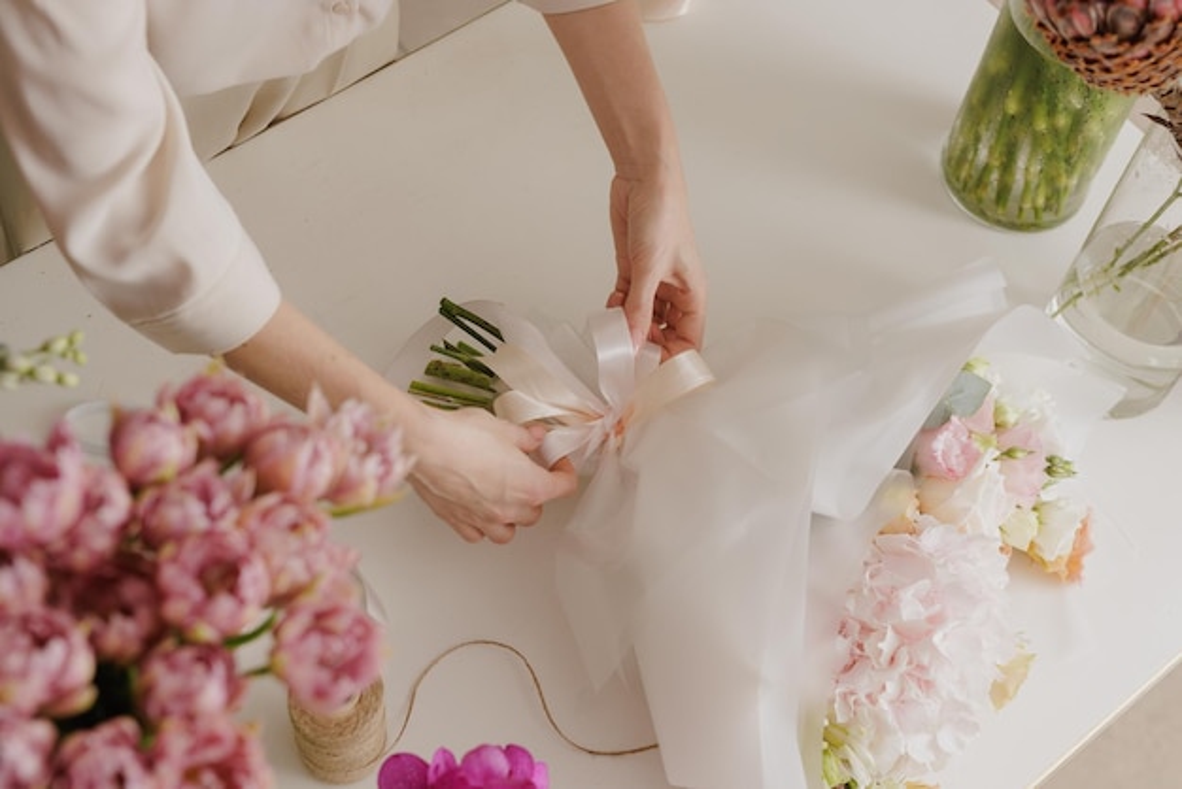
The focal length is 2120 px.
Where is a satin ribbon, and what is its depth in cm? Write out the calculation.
Location: (582, 402)
Opposite edges: (497, 399), (712, 376)
Size in the image = √((712 − 497)² + (399 − 376)²) = 216 px
Real size ≈ 19.0 cm
Depth = focal length × real size / size in the image = 2120 × 19.0 / 216 = 186.5 cm
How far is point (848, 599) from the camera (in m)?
1.729
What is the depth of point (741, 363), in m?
1.833
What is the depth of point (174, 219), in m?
1.608
